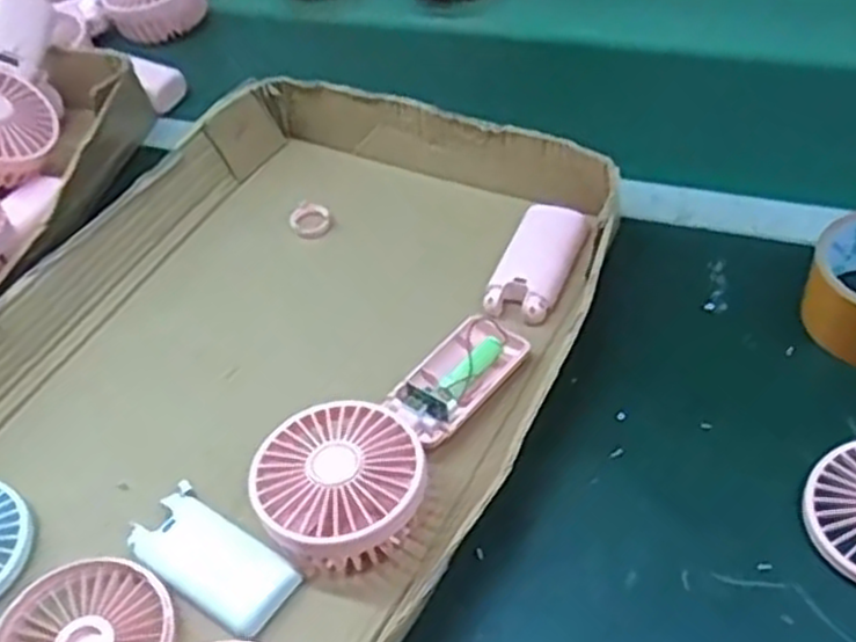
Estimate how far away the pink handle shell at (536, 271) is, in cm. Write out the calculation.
Edges: (552, 205), (499, 316)
True size ≈ 7.8 cm
Size in pixels = √((552 − 499)² + (316 − 205)²) = 123 px
Focal length ≈ 900 px
Distance from the camera = focal length × true size ÷ size in pixels = 900 × 7.8 ÷ 123 = 57.1 cm
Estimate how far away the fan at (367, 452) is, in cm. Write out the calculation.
Edges: (480, 314), (308, 572)
True size ≈ 17.1 cm
Size in pixels = √((480 − 308)² + (572 − 314)²) = 310 px
Distance from the camera = focal length × true size ÷ size in pixels = 900 × 17.1 ÷ 310 = 49.6 cm
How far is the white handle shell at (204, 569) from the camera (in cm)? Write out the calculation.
Edges: (134, 524), (264, 627)
True size ≈ 8.6 cm
Size in pixels = √((264 − 134)² + (627 − 524)²) = 166 px
Distance from the camera = focal length × true size ÷ size in pixels = 900 × 8.6 ÷ 166 = 46.6 cm
